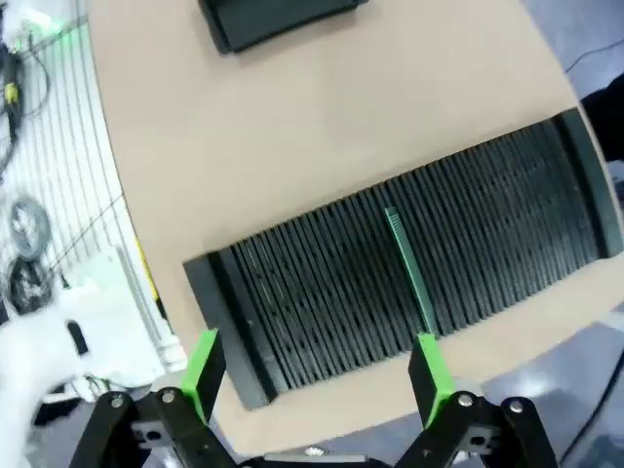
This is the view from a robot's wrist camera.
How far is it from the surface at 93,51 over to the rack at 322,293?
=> 496 mm
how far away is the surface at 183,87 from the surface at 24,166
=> 513 mm
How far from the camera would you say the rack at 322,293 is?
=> 364 mm
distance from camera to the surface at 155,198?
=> 397 mm
